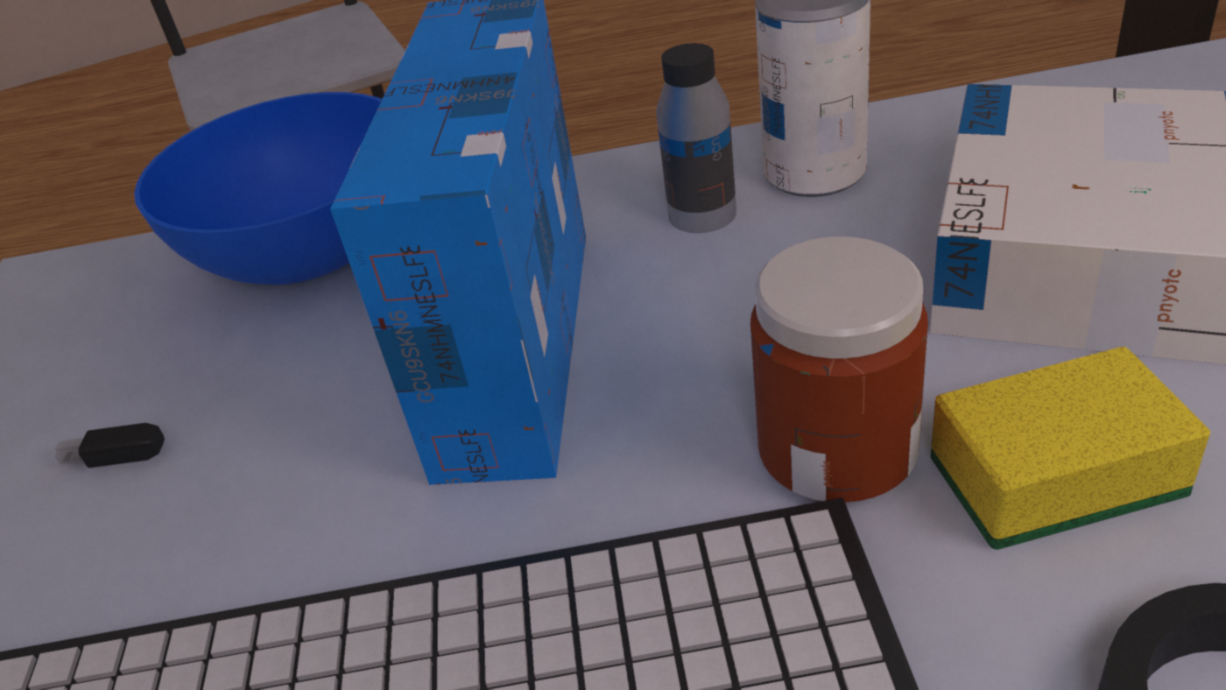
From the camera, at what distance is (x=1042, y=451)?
0.42 m

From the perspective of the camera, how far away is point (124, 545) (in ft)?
1.67

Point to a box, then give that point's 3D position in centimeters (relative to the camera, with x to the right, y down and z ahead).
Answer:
[471,241], at (-5.6, -4.1, 41.8)

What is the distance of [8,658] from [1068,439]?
45.5cm

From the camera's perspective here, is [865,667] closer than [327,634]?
Yes

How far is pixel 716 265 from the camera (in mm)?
621

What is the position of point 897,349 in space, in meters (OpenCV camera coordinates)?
(0.113, 0.002, 0.418)

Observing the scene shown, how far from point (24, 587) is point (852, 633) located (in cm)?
38.3

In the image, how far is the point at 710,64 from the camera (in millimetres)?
593

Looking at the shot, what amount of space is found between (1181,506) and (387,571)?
0.35 m

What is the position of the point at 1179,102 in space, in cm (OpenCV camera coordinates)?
(30.9, -13.2, 57.2)

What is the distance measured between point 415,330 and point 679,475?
0.14 m

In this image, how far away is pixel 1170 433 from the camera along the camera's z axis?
42.3cm

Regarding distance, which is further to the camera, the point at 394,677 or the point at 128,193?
the point at 128,193

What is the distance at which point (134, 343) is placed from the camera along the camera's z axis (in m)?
0.64

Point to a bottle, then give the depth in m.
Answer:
(695,141), 0.609 m

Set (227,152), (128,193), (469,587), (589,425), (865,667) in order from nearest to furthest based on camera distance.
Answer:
(865,667)
(469,587)
(589,425)
(227,152)
(128,193)

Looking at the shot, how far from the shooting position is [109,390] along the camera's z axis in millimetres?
607

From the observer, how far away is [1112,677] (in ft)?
1.19
